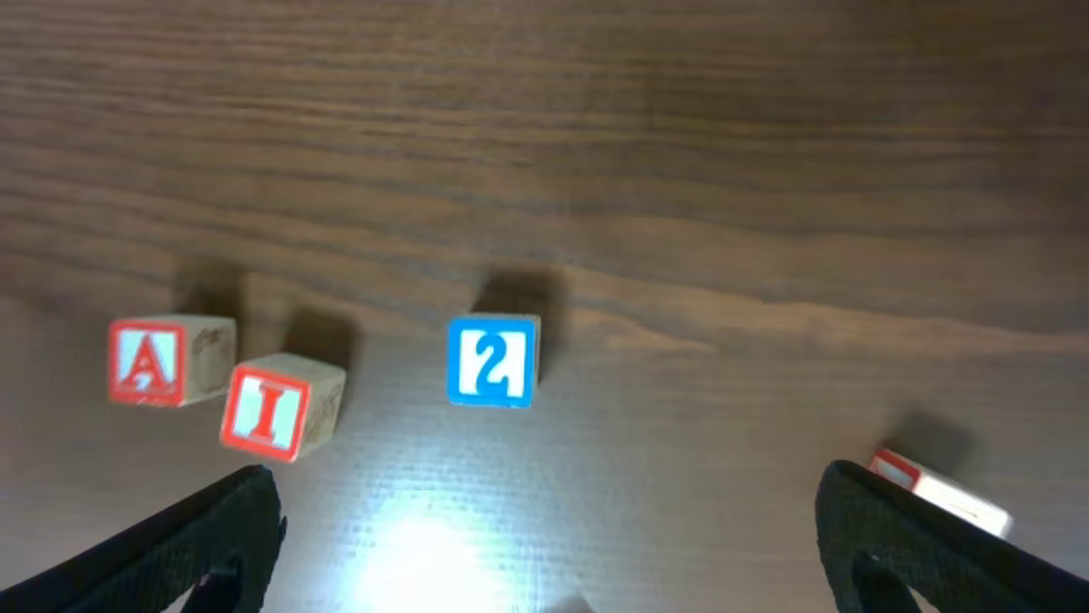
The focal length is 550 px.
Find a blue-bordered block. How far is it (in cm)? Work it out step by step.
Pixel: (489, 339)
Edges: (493, 315), (493, 406)
Size in pixels = 406 - 315 = 91 px
True size ~ 3.1 cm
Depth = focal length * true size / size in pixels = 550 * 3.1 / 91 = 18.7 cm
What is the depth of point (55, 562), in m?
0.239
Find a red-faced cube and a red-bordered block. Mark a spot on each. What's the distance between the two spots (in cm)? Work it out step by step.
Red-faced cube: pixel (281, 414), depth ~ 19.7 cm
Red-bordered block: pixel (148, 365), depth ~ 20.0 cm
Gap in the image plane ~ 5.3 cm
Depth gap = 20.0 - 19.7 = 0.3 cm
Straight-line distance = sqrt(gap in the image plane**2 + depth gap**2) = sqrt(5.3**2 + 0.3**2) = 5.3 cm
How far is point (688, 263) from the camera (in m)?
0.214
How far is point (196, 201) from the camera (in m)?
0.228
